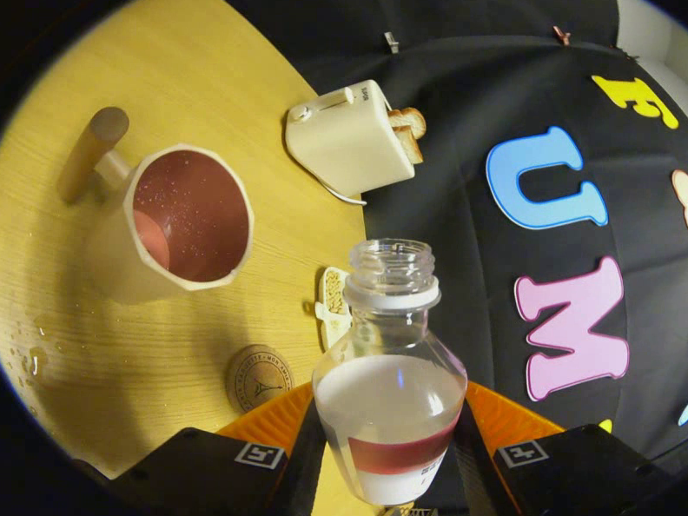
Q1. What distance is the coaster at pixel <258, 377> from the camera at? Reply in plain English.
A1. The coaster at pixel <258, 377> appears at a camera distance of 243 millimetres.

Q2. I want to know how far the spot at <375, 89> is from the camera. Reply in plain English.
A2. The picture puts the spot at <375, 89> at a depth of 362 millimetres.

Q3. what is distance of the spot at <588, 360> to the camera
Reply in plain English.
A3. The spot at <588, 360> lies at roughly 434 millimetres from the camera.

Q4. Give an estimate of the distance between the coaster at pixel <258, 377> and the spot at <588, 360>. Reply in plain English.
A4. The estimated distance from the spot at <588, 360> to the coaster at pixel <258, 377> is 683 millimetres.

Q5. What's the camera depth reading for the spot at <412, 362>? Reply in plain English.
A5. The spot at <412, 362> sits 91 millimetres from the camera.

